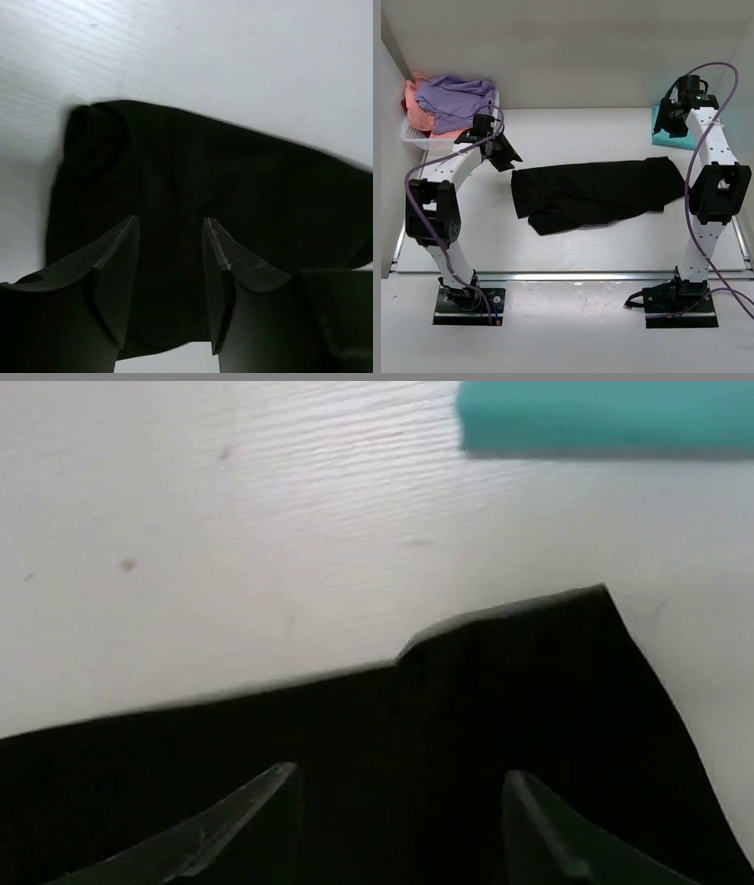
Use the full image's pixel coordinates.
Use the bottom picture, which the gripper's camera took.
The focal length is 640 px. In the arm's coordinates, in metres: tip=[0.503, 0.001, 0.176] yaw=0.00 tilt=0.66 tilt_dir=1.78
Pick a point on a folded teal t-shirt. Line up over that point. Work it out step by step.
Folded teal t-shirt: at (704, 382)
Spot straight below the gripper: (468, 671)
Offset right in the image: about 0.089 m
Offset up in the image: about 0.118 m
Image right, in the arm's axes = (cos(yaw), sin(yaw)) = (cos(0.00), sin(0.00)) = (1.000, 0.000)
Image up, in the arm's axes = (-sin(yaw), cos(yaw)) = (0.000, 1.000)
Move = offset right * image right + offset up * image up = 0.089 * (1.000, 0.000) + 0.118 * (0.000, 1.000) = (0.089, 0.118) m
Target = tip + move = (0.503, 0.001) + (0.089, 0.118) = (0.592, 0.119) m
Distance to move = sqrt(0.089^2 + 0.118^2) = 0.148 m
Already lined up (within 0.02 m)? 0.148 >= 0.02, so no
